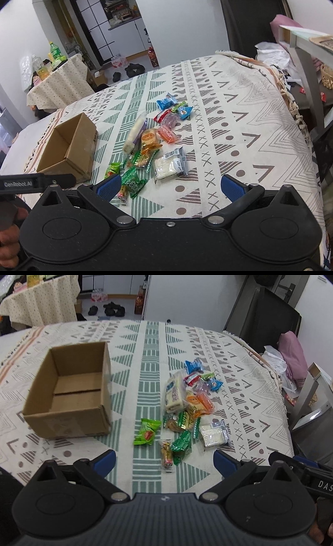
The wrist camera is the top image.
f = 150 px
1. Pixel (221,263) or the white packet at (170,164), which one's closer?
pixel (221,263)
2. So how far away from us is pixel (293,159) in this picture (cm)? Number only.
23.1
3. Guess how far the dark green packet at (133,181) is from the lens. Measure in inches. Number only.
11.5
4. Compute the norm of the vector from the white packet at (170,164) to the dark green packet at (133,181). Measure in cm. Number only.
8.2
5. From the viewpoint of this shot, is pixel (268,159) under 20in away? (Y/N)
Y
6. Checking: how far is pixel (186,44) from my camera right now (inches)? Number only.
55.4
